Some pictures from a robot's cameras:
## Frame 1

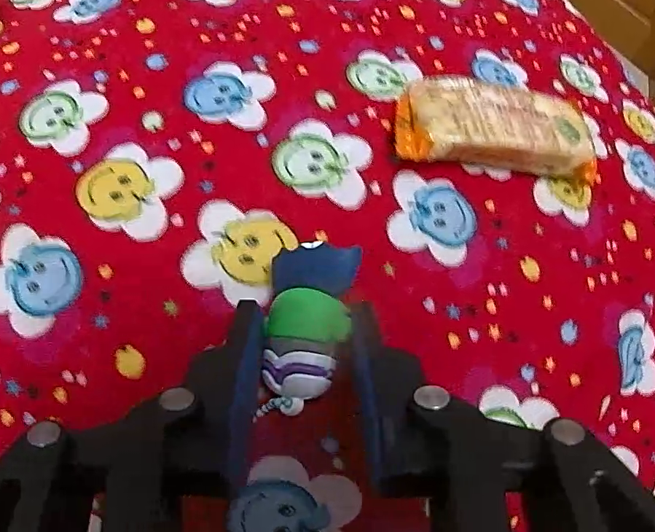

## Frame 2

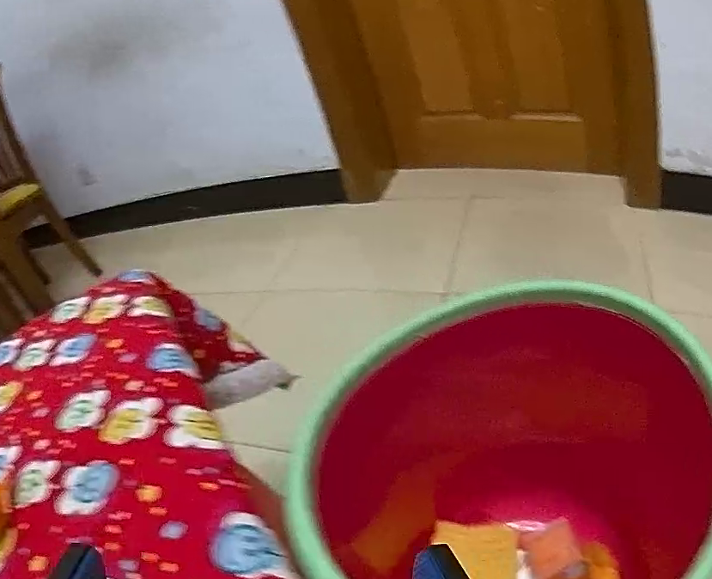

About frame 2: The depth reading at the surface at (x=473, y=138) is 171 cm.
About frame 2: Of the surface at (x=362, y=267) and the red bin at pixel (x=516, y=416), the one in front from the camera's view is the red bin at pixel (x=516, y=416).
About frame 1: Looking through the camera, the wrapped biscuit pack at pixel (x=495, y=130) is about 16 cm away.
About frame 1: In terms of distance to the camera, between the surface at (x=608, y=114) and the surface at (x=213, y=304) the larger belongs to the surface at (x=608, y=114).
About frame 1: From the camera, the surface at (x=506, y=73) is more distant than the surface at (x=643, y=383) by 7 cm.
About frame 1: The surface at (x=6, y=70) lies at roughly 16 cm from the camera.
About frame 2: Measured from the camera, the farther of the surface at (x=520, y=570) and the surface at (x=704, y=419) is the surface at (x=520, y=570).
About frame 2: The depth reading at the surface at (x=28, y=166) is 156 cm.
